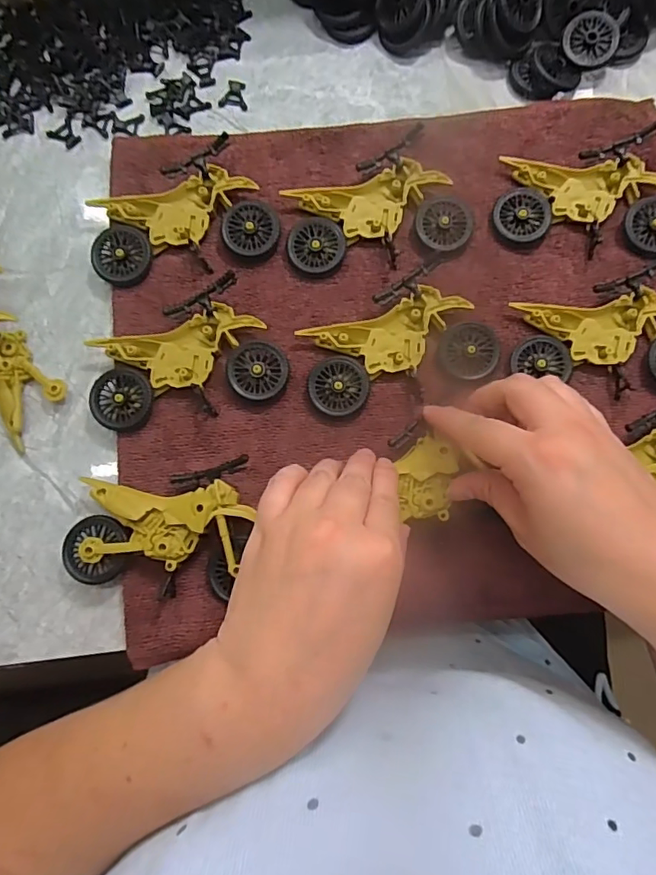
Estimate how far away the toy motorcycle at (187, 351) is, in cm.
31.9
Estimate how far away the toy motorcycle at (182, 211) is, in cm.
34.2
